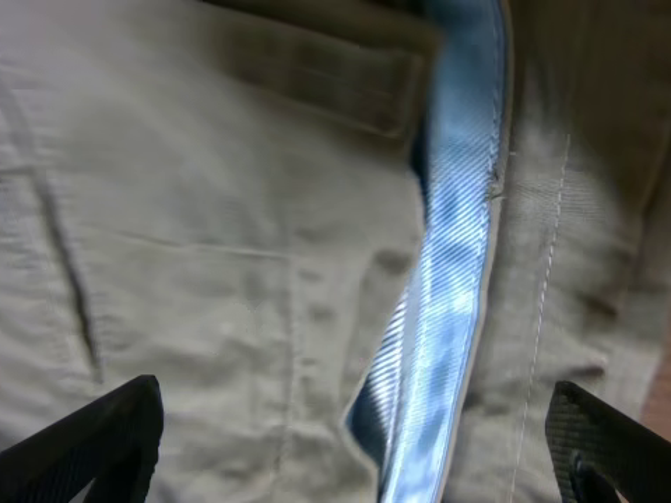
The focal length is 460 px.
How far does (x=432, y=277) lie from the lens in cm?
11.7

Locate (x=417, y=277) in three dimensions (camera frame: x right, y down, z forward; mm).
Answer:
(21, 7, 118)

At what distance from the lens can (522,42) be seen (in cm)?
9.2

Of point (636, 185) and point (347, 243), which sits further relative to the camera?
point (347, 243)

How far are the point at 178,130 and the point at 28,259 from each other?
0.071 m

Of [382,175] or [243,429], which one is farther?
[243,429]

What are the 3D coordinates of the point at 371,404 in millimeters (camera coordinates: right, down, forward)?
(11, 47, 140)

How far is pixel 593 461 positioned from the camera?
0.077 metres

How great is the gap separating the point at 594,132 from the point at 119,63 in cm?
11.7

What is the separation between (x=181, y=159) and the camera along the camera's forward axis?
0.125 meters

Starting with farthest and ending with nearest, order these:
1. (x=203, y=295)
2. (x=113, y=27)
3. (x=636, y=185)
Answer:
(x=203, y=295) > (x=113, y=27) > (x=636, y=185)

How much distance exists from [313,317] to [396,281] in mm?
28

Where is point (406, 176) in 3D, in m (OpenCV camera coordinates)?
(0.017, -0.018, 0.109)

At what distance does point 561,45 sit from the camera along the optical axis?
0.090 meters

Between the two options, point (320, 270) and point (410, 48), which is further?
point (320, 270)

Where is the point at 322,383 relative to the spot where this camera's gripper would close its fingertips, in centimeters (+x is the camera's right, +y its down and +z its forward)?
(-0.8, 0.7, 4.8)

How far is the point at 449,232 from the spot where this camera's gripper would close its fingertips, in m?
0.049

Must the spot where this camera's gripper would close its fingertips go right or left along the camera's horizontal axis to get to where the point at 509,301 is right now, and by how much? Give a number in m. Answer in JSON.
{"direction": "right", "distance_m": 0.042}

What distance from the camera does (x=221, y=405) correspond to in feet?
0.509

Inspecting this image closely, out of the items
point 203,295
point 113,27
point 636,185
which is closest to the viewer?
point 636,185

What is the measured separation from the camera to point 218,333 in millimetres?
144

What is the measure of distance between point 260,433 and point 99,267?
0.076 m

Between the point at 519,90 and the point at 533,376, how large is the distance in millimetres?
77

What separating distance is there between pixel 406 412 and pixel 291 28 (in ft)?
0.359

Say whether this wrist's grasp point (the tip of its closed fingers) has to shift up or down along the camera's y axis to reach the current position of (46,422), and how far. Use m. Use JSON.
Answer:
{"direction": "down", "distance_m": 0.029}

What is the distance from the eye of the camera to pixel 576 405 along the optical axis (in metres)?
0.082

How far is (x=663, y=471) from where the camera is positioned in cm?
6.0
